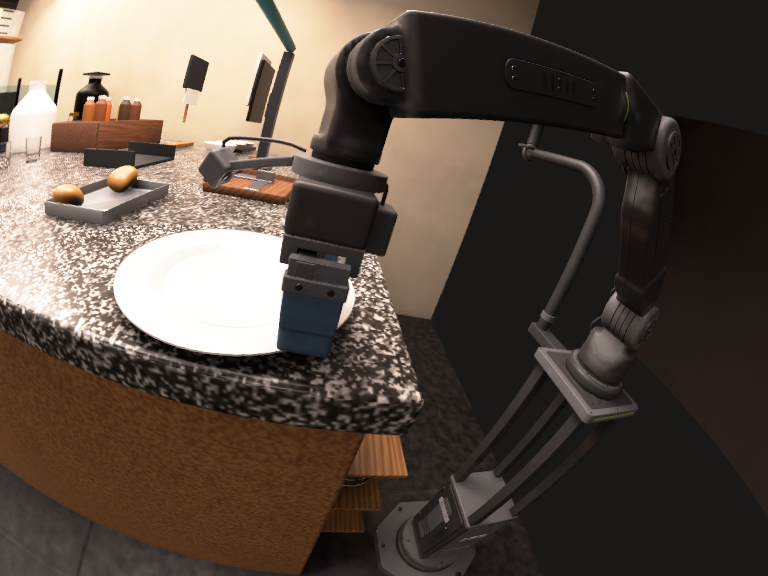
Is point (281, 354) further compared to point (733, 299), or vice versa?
point (733, 299)

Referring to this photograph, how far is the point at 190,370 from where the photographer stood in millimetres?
192

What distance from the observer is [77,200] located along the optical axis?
0.31 meters

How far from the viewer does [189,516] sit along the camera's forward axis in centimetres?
38.3

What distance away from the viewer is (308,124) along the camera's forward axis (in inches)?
66.67

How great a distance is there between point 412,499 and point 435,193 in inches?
71.20

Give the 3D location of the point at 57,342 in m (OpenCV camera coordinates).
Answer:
(-0.291, 0.049, 0.160)

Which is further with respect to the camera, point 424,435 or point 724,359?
point 724,359

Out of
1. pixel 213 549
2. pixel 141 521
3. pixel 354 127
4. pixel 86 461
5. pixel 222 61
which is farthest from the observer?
pixel 222 61

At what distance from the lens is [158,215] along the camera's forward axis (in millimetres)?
407

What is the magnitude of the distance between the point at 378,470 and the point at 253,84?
5.255 feet

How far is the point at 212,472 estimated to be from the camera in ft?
1.00

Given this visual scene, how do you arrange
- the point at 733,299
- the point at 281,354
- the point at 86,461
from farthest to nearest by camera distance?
the point at 733,299
the point at 86,461
the point at 281,354

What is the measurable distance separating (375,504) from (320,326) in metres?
0.73

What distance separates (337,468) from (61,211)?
1.867 feet

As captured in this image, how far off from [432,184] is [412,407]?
6.391 feet

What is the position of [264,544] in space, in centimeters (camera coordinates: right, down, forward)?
(-25.6, 55.0, 46.4)

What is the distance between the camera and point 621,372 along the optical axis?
41.4 centimetres

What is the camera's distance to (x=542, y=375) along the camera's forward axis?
0.53m

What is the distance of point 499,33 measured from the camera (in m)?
0.13

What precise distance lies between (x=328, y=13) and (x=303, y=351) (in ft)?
6.91

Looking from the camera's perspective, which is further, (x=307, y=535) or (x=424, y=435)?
(x=424, y=435)

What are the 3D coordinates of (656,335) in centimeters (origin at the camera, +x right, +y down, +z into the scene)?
(359.1, 62.6, 291.0)
